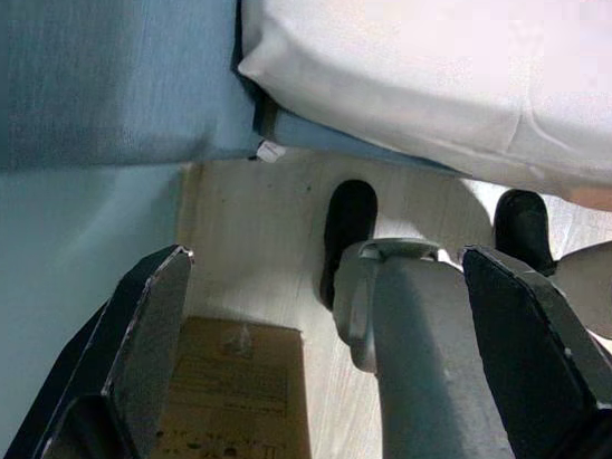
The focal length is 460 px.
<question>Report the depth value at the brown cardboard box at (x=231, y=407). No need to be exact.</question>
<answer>0.52 meters</answer>
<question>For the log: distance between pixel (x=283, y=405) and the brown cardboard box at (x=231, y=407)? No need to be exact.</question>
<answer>0.06 meters</answer>
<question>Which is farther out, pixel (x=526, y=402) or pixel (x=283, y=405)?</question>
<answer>pixel (x=283, y=405)</answer>
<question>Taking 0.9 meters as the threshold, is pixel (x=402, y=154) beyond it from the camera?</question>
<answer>no</answer>
